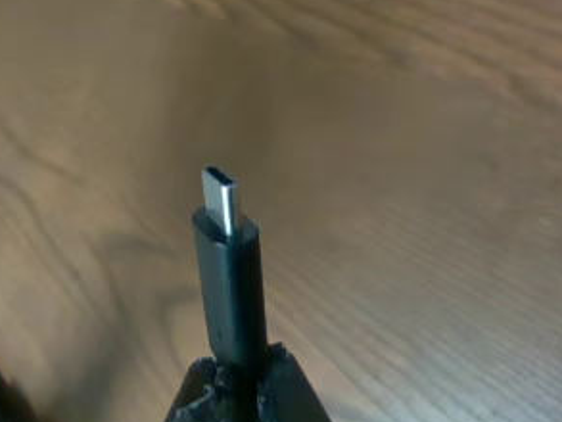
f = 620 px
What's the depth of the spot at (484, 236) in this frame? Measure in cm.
33.2 centimeters
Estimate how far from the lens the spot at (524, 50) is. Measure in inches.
13.5 inches
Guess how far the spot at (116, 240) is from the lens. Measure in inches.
20.4 inches
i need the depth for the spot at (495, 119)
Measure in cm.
34.3 centimeters
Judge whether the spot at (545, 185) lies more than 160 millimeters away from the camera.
yes
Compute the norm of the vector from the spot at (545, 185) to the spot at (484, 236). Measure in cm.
3.9 centimeters
